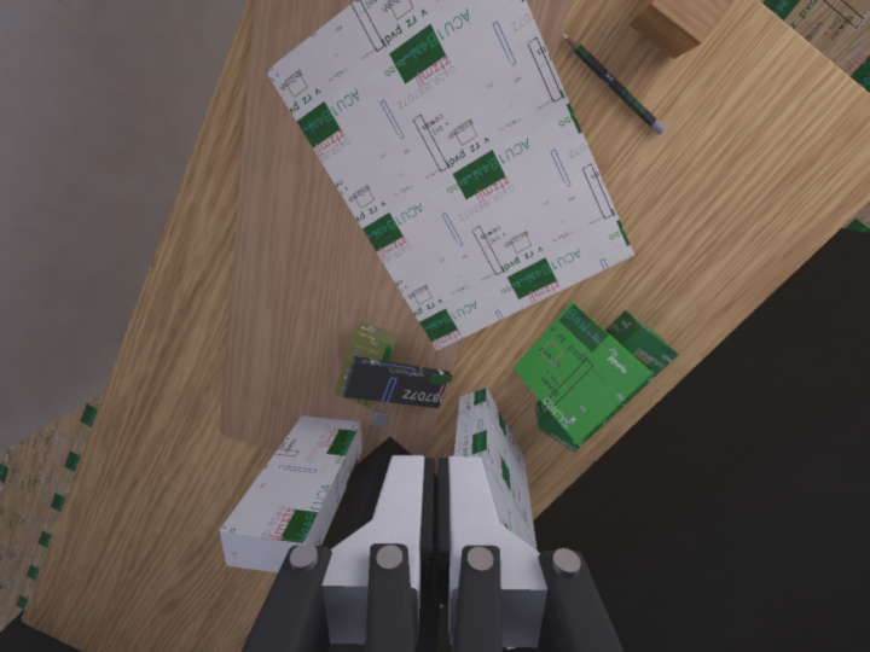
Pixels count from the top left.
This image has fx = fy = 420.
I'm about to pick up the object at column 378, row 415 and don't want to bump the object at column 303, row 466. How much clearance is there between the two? 1.1 centimeters
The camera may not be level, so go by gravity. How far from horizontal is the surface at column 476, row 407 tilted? 90°
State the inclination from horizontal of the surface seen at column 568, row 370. 47°
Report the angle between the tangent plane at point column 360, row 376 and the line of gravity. 67°
